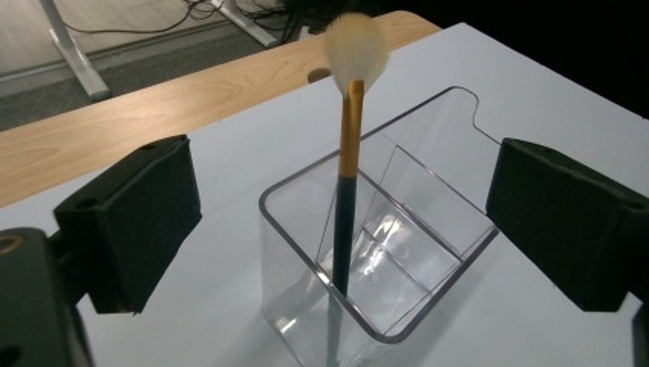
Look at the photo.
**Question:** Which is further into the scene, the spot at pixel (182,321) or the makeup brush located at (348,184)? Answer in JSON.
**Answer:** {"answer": "spot at pixel (182,321)"}

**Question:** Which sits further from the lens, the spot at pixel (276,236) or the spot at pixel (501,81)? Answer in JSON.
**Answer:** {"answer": "spot at pixel (501,81)"}

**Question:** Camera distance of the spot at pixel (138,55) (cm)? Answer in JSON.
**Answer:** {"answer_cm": 143.1}

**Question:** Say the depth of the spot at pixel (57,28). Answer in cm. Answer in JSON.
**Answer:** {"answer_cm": 127.9}

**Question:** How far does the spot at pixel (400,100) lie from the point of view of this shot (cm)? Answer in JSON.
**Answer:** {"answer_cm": 33.4}

